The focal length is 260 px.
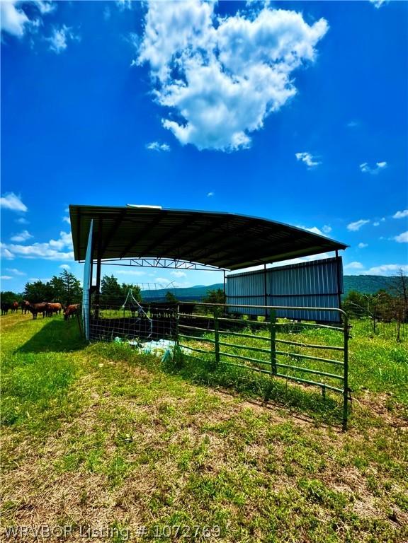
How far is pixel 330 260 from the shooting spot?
34.1 ft

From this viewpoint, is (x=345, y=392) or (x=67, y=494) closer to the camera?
(x=67, y=494)

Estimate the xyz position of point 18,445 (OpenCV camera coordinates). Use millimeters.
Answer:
(-2040, 1915, 2818)

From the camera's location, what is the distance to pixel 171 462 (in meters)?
2.46

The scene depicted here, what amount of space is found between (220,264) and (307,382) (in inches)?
585

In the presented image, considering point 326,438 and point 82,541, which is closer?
point 82,541

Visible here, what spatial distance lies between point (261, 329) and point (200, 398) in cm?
681

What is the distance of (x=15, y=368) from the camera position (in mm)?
5238

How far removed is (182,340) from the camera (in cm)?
732

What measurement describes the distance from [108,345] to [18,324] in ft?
32.7

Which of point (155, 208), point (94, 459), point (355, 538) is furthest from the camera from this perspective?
point (155, 208)

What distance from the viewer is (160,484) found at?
7.20ft

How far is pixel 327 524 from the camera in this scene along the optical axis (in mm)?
1829

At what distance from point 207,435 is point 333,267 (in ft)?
30.3

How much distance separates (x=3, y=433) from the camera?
3057 mm

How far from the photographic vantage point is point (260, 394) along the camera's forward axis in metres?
3.84

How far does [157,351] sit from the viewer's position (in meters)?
5.81

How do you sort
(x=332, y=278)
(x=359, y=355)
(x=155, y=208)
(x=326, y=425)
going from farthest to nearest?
(x=332, y=278) > (x=155, y=208) > (x=359, y=355) > (x=326, y=425)

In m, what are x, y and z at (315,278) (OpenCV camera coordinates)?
(4.77, 0.29, 10.98)

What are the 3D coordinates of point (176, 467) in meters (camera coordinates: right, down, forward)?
(-0.26, 1.83, 2.39)

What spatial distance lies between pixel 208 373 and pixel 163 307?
21.4 feet

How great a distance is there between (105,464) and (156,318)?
27.4 ft

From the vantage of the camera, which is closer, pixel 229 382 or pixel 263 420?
pixel 263 420
